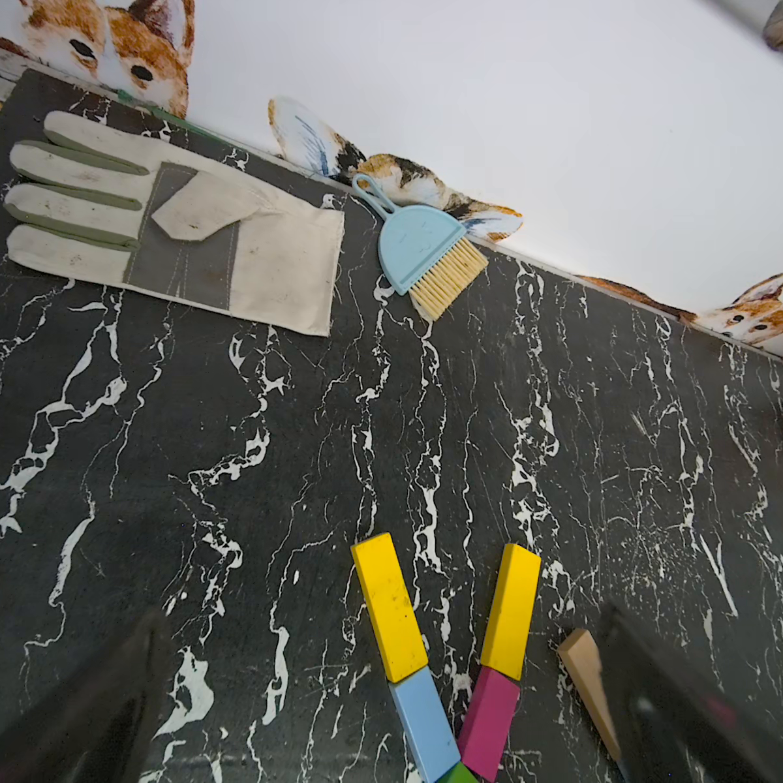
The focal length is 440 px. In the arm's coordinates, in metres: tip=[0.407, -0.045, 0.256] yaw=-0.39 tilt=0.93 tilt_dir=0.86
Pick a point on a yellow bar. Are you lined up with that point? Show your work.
Yellow bar: pixel (388, 607)
Where the gripper would land if lowered straight down: (253, 596)
Offset right in the image: about 0.093 m
Offset up in the image: about -0.008 m
Image right, in the arm's axes = (cos(yaw), sin(yaw)) = (cos(-0.39), sin(-0.39)) = (0.925, -0.380)
Image up, in the arm's axes = (-sin(yaw), cos(yaw)) = (0.380, 0.925)
Move = offset right * image right + offset up * image up = 0.093 * (0.925, -0.380) + (-0.008) * (0.380, 0.925) = (0.083, -0.043) m
New position = tip + move = (0.407, -0.045) + (0.083, -0.043) = (0.490, -0.088) m
Length of the move = sqrt(0.083^2 + (-0.043)^2) = 0.093 m
Lined up (within 0.02 m)? 0.093 >= 0.02, so no
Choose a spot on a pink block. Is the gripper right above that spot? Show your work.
Pink block: pixel (486, 721)
Where the gripper would land if lowered straight down: (253, 596)
Offset right in the image: about 0.168 m
Offset up in the image: about -0.080 m
Image right, in the arm's axes = (cos(yaw), sin(yaw)) = (cos(-0.39), sin(-0.39)) = (0.925, -0.380)
Image up, in the arm's axes = (-sin(yaw), cos(yaw)) = (0.380, 0.925)
Move = offset right * image right + offset up * image up = 0.168 * (0.925, -0.380) + (-0.080) * (0.380, 0.925) = (0.125, -0.138) m
New position = tip + move = (0.407, -0.045) + (0.125, -0.138) = (0.532, -0.183) m
Length of the move = sqrt(0.125^2 + (-0.138)^2) = 0.186 m
Lined up (within 0.02 m)? 0.186 >= 0.02, so no
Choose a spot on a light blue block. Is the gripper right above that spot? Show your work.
Light blue block: pixel (426, 721)
Where the gripper would land if lowered straight down: (253, 596)
Offset right in the image: about 0.120 m
Offset up in the image: about -0.075 m
Image right, in the arm's axes = (cos(yaw), sin(yaw)) = (cos(-0.39), sin(-0.39)) = (0.925, -0.380)
Image up, in the arm's axes = (-sin(yaw), cos(yaw)) = (0.380, 0.925)
Move = offset right * image right + offset up * image up = 0.120 * (0.925, -0.380) + (-0.075) * (0.380, 0.925) = (0.083, -0.115) m
New position = tip + move = (0.407, -0.045) + (0.083, -0.115) = (0.490, -0.160) m
Length of the move = sqrt(0.083^2 + (-0.115)^2) = 0.142 m
Lined up (within 0.02 m)? 0.142 >= 0.02, so no
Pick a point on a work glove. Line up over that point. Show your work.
Work glove: pixel (182, 230)
Where the gripper would land if lowered straight down: (253, 596)
Offset right in the image: about -0.086 m
Offset up in the image: about 0.256 m
Image right, in the arm's axes = (cos(yaw), sin(yaw)) = (cos(-0.39), sin(-0.39)) = (0.925, -0.380)
Image up, in the arm's axes = (-sin(yaw), cos(yaw)) = (0.380, 0.925)
Move = offset right * image right + offset up * image up = -0.086 * (0.925, -0.380) + 0.256 * (0.380, 0.925) = (0.018, 0.269) m
New position = tip + move = (0.407, -0.045) + (0.018, 0.269) = (0.425, 0.224) m
Length of the move = sqrt(0.018^2 + 0.269^2) = 0.270 m
Lined up already (within 0.02 m)? 0.270 >= 0.02, so no
